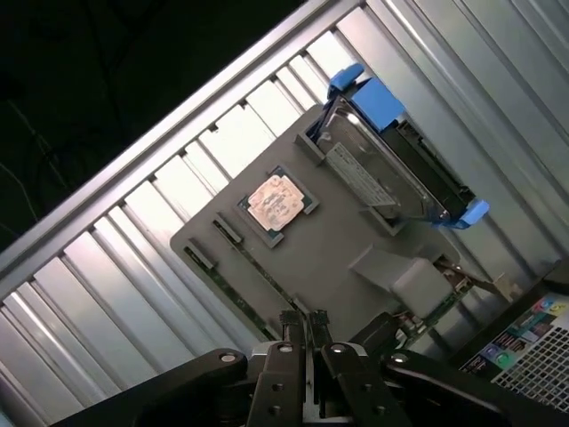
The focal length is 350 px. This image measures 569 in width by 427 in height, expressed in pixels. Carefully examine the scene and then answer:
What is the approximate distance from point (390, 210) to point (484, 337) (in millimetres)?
181

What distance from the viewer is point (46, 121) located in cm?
111.5

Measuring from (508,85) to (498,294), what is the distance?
9.46 inches

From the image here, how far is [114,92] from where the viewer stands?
1.106 m

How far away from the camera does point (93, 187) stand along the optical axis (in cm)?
34.7

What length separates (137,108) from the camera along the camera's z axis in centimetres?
110.6

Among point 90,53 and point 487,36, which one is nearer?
point 487,36

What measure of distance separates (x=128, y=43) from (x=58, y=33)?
22.9 cm

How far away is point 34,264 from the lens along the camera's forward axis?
1.143 feet

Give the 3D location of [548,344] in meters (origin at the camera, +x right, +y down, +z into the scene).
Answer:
(0.227, 0.109, 0.296)

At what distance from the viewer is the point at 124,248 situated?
1.149ft

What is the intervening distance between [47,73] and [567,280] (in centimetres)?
139.3

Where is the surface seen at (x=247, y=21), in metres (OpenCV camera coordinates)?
(-0.116, -0.630, 1.117)

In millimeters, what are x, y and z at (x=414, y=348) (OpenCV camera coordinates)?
(136, 135, 360)

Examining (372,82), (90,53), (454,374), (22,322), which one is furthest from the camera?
(90,53)

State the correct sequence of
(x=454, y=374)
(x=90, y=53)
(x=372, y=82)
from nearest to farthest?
(x=454, y=374) < (x=372, y=82) < (x=90, y=53)

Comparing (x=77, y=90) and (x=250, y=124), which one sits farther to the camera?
(x=77, y=90)

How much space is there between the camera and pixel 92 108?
3.639ft

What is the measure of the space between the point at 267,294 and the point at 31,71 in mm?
1231

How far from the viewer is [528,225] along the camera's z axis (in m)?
0.362

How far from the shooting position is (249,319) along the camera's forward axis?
0.346 m

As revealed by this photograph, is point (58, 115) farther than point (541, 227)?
Yes

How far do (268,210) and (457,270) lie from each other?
0.560 ft
